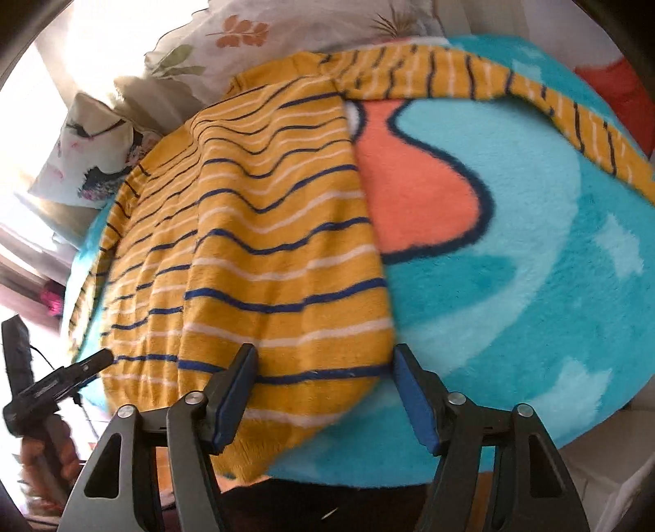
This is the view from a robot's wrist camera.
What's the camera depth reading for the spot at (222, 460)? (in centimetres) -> 10.4 centimetres.
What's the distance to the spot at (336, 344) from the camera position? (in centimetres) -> 11.5 centimetres.
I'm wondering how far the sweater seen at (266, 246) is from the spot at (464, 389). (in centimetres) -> 14.2 centimetres.
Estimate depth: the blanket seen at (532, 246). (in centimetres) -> 9.9 centimetres.
